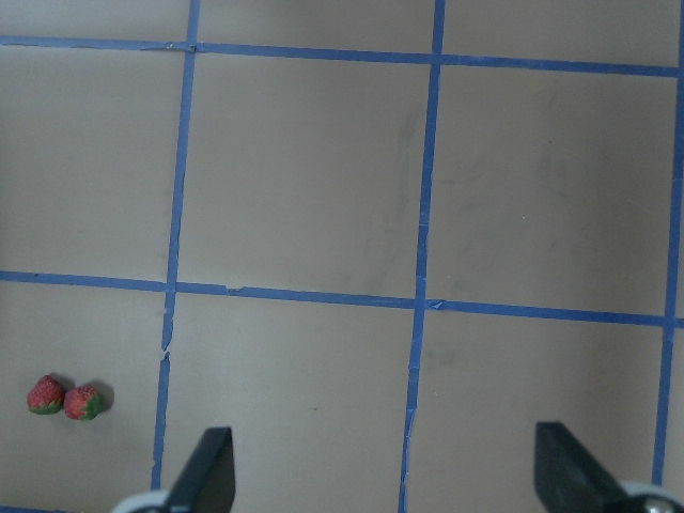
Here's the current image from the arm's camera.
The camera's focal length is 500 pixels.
the spot at pixel [159, 201] depth value = 49.0 cm.
the spot at pixel [412, 244] observed depth = 48.0 cm.
the spot at pixel [506, 264] depth from viewpoint = 47.6 cm.
camera-to-spot at pixel [31, 425] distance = 49.4 cm.
the spot at pixel [137, 25] distance to camera = 49.2 cm.
the spot at pixel [460, 123] camera depth = 47.9 cm.
